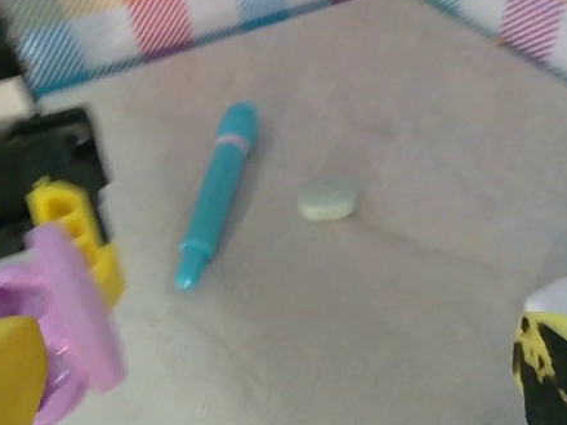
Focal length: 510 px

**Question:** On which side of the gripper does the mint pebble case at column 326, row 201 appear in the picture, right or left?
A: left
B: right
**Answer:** B

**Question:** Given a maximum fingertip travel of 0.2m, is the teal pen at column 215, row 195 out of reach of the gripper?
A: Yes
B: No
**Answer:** A

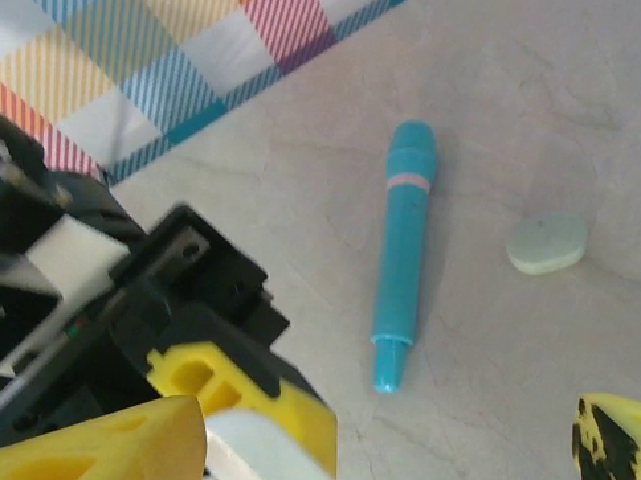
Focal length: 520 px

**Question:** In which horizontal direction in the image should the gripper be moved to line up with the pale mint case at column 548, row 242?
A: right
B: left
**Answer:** A

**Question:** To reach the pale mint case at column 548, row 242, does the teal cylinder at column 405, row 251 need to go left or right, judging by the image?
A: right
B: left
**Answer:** A

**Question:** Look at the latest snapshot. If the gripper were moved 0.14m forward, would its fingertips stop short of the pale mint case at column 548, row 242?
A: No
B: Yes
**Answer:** B

